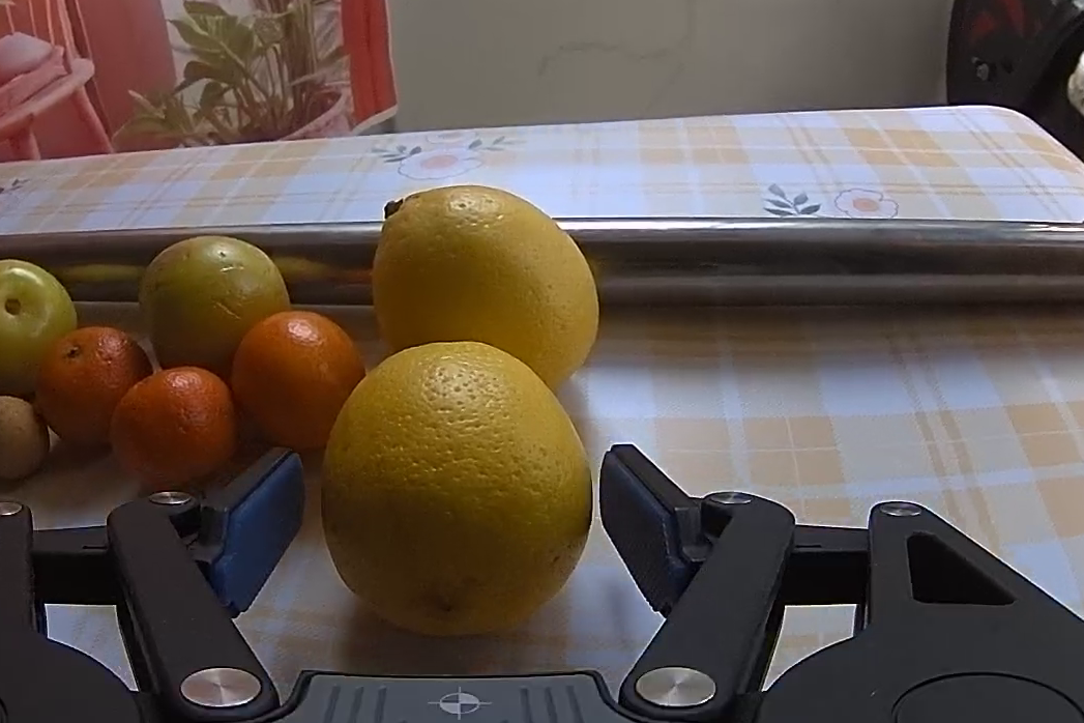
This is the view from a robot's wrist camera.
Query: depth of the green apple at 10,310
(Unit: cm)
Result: 22.3
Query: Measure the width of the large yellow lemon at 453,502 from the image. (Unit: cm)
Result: 4.4
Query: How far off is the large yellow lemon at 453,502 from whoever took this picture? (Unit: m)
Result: 0.112
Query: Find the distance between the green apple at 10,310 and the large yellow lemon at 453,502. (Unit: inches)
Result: 7.2
